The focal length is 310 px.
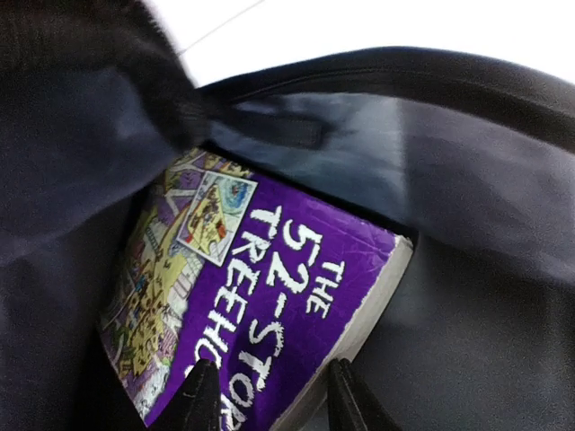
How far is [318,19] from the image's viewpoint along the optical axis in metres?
0.215

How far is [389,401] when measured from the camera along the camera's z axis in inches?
4.00

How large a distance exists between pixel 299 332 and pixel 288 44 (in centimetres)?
22.2

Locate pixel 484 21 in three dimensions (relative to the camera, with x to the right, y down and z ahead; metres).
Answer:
(0.118, -0.113, 0.127)

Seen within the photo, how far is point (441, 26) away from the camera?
0.145 meters

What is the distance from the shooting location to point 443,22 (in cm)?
14.5

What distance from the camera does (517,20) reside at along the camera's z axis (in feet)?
0.374

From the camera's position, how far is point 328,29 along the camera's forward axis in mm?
204

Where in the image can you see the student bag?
(466,296)

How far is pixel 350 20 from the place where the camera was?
19.2 cm

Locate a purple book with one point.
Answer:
(269, 287)

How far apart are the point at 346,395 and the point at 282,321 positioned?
3.4 cm

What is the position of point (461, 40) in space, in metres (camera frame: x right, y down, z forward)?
(0.102, -0.099, 0.135)

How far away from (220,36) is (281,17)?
0.328 ft

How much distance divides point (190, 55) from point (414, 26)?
11.66 inches

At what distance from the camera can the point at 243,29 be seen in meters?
0.286
